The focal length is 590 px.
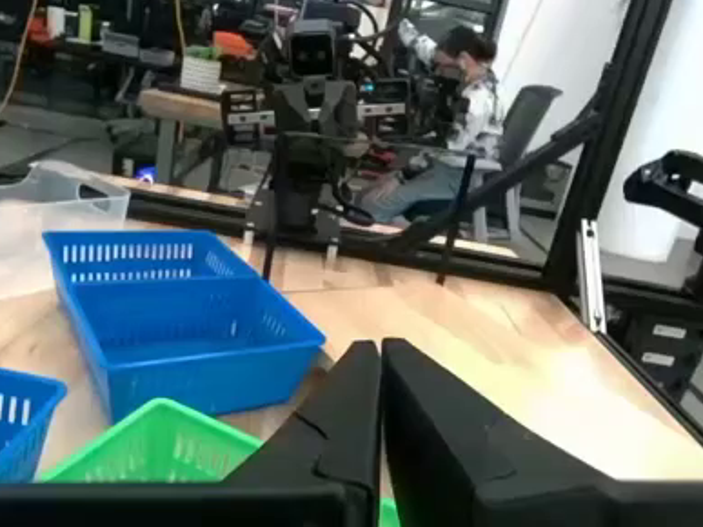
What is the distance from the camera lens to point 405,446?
8.3 centimetres

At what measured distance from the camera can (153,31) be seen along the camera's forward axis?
3.552 meters

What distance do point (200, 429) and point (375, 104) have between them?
35.9 cm

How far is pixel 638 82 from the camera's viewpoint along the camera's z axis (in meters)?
0.721

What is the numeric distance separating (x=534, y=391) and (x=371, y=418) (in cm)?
47.7

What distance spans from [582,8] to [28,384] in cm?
262.4

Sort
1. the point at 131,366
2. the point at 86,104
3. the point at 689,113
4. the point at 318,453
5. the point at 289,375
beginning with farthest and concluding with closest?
the point at 86,104 → the point at 689,113 → the point at 289,375 → the point at 131,366 → the point at 318,453

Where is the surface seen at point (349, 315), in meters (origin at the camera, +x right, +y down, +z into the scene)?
(-0.003, 0.052, 0.594)

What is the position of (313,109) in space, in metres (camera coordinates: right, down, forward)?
(-0.036, -0.141, 0.541)

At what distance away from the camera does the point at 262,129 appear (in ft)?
1.871

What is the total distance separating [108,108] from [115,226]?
374.8 centimetres

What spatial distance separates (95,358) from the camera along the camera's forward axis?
0.350 m

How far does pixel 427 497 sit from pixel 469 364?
0.488 metres

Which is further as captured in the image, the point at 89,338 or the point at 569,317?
the point at 569,317

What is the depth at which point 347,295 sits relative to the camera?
646 mm

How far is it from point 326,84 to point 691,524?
0.533m

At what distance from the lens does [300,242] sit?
0.758 meters

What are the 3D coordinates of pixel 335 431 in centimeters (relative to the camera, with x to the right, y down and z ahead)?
(-0.2, 2.0, 6.9)

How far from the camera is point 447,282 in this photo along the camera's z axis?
0.752 meters

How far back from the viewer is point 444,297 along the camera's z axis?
70.1cm

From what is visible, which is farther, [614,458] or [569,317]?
[569,317]

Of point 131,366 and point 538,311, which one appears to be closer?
point 131,366

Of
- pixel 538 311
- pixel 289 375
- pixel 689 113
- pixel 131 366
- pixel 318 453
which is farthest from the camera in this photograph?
pixel 689 113
